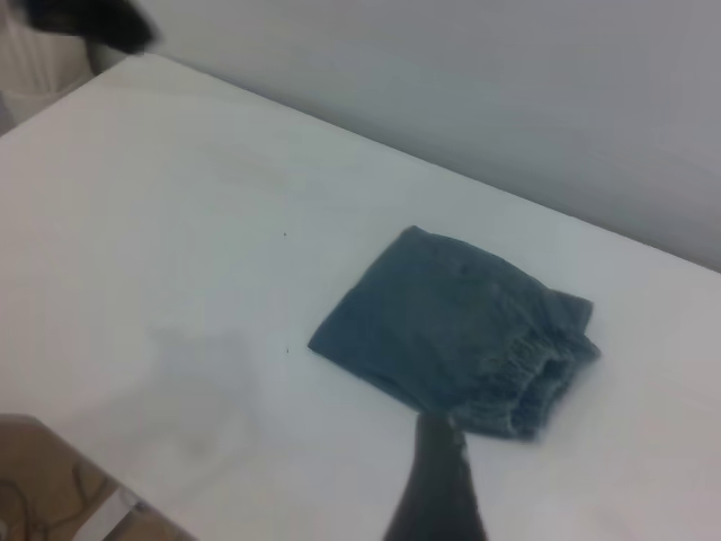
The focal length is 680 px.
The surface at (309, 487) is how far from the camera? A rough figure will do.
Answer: 66 centimeters
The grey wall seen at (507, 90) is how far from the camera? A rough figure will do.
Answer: 86 centimeters
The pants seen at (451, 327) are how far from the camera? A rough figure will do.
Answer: 73 centimeters
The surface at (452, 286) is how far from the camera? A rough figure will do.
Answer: 77 centimeters
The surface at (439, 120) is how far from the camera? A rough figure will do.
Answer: 96 centimeters
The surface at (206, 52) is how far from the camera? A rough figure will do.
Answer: 114 centimeters
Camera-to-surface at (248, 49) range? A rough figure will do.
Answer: 107 centimeters
